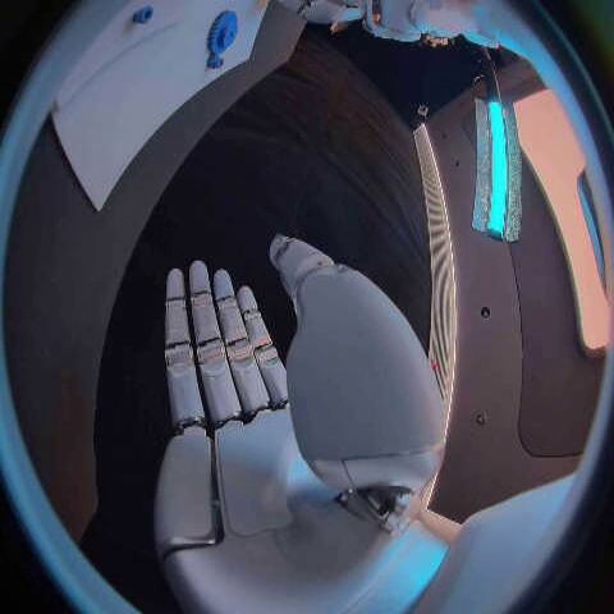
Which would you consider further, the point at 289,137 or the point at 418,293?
the point at 418,293

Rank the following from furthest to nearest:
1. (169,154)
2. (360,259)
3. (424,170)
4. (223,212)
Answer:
(424,170) → (360,259) → (223,212) → (169,154)

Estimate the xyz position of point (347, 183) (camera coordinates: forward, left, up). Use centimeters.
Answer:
(84.2, -24.5, 54.5)

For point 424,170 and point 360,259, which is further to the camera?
point 424,170

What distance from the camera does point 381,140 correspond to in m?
1.072

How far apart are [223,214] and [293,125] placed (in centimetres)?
57.7

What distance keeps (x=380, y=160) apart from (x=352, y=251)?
739 millimetres

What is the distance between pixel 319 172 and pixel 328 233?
0.276 m

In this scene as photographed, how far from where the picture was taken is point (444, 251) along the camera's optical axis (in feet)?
4.069

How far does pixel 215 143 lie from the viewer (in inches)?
22.06

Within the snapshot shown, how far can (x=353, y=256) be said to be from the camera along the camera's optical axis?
81.7cm

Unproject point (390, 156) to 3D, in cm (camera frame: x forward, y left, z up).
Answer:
(109.3, -71.2, 97.7)

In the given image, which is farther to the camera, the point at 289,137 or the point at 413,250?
the point at 413,250

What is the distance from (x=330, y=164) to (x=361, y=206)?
0.822 feet

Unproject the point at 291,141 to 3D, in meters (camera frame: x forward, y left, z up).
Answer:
(0.715, 0.058, 0.666)

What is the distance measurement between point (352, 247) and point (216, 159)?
698 mm

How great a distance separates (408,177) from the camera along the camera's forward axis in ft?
3.879

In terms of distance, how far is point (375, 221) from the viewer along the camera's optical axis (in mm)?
910

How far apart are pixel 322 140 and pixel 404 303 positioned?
3.027 ft

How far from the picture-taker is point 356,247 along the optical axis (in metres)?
0.830

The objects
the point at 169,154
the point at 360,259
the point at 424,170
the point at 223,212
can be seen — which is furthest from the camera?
the point at 424,170

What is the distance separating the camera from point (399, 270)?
976 millimetres

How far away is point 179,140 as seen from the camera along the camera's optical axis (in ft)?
0.622
